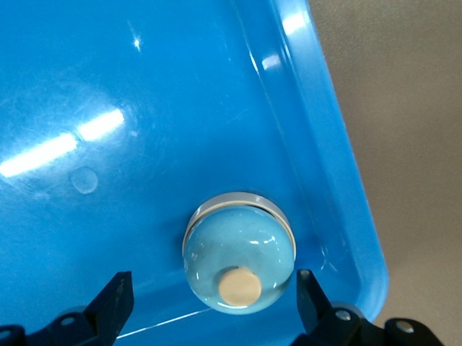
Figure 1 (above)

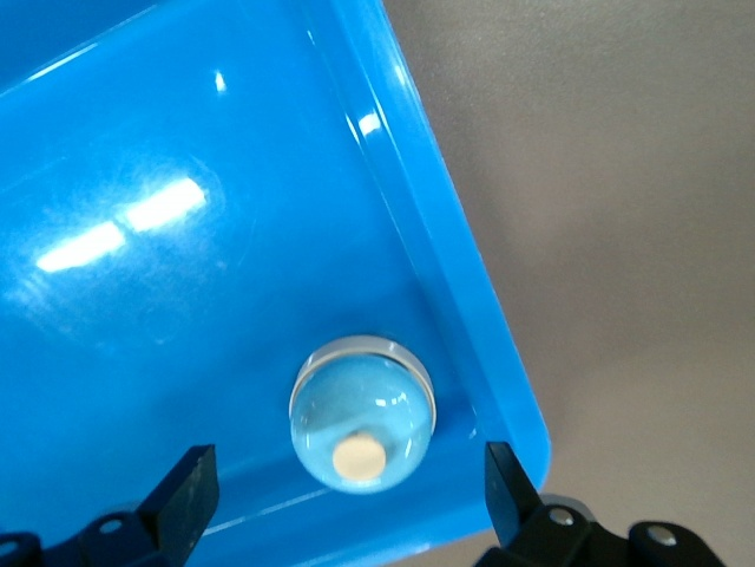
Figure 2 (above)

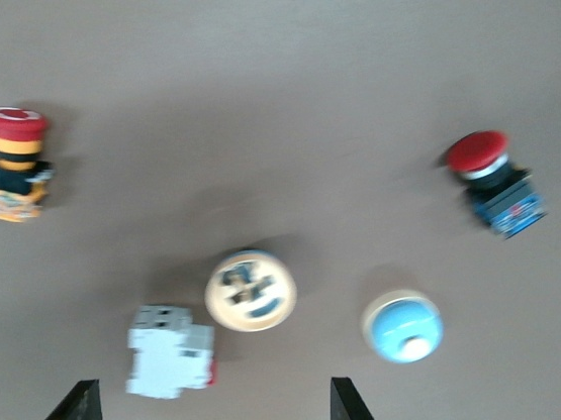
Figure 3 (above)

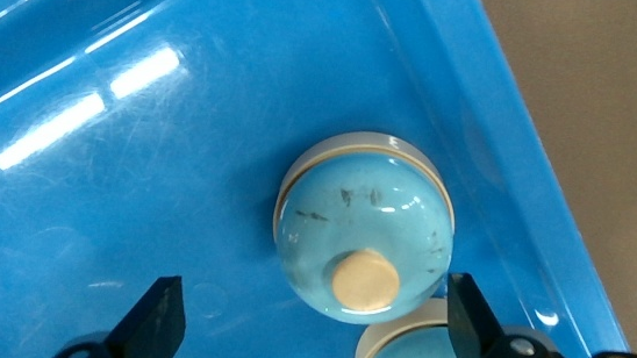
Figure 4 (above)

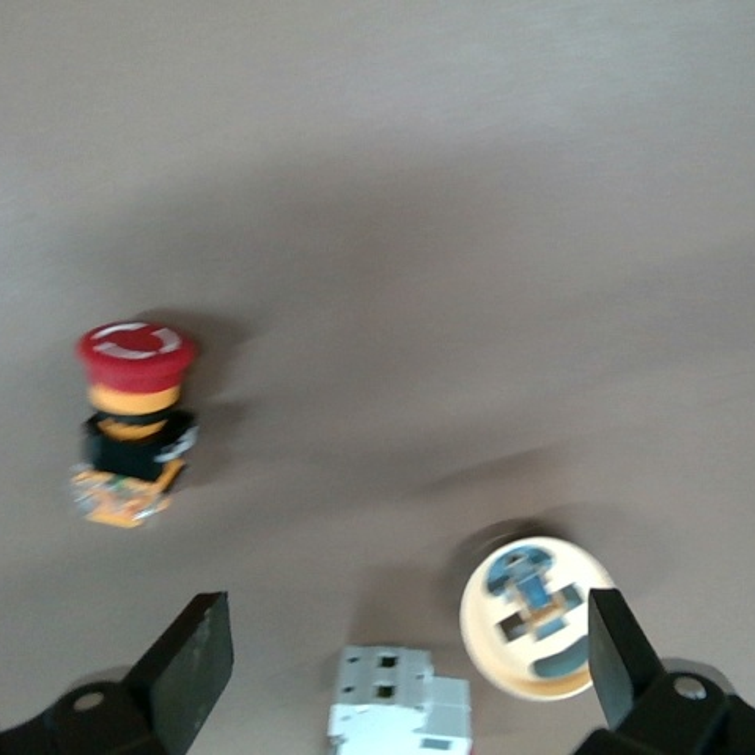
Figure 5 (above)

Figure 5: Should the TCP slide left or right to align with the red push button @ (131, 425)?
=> I'd say left.
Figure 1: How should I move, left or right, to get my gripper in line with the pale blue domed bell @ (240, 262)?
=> Going by the photo, right.
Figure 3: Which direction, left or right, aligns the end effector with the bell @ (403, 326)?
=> Easy: right.
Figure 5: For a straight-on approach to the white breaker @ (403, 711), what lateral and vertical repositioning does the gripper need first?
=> 9 mm left and 105 mm down should do it.
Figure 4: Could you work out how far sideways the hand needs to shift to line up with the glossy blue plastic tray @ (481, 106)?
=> I'd say 50 mm right.
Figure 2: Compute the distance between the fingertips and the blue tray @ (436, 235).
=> 83 mm.
